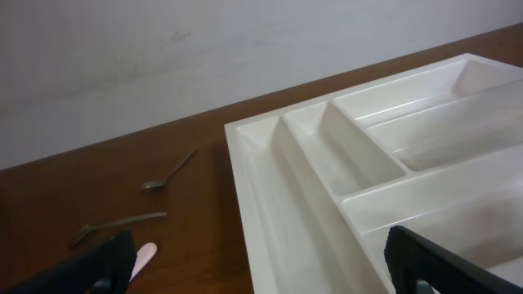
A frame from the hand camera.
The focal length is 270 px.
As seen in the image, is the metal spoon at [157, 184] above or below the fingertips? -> The metal spoon at [157, 184] appears above the fingertips in the image.
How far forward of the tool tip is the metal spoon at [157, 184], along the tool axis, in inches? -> The metal spoon at [157, 184] is 11.1 in ahead.
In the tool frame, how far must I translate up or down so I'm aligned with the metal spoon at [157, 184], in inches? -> Shift 6.5 in down.
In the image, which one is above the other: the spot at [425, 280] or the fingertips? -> The fingertips appear above the spot at [425, 280] in the image.
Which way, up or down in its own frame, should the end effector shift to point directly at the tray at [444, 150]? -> It's down in the gripper's frame.
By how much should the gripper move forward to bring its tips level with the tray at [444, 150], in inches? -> 9.5 in more.
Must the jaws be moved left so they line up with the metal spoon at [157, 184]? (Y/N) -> Y.
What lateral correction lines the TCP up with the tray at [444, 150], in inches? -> Probably 9.5 in right.
